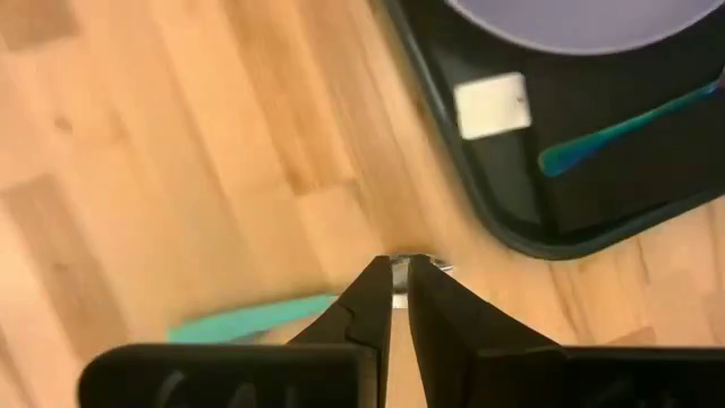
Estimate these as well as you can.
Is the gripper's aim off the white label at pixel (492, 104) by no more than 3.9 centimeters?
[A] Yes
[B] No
B
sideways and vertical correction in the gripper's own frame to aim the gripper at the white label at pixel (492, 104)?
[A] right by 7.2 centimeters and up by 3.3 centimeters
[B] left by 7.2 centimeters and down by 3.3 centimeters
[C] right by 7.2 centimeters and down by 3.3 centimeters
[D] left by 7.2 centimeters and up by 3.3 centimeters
A
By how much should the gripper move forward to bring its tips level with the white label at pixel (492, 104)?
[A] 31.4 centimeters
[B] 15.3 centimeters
B
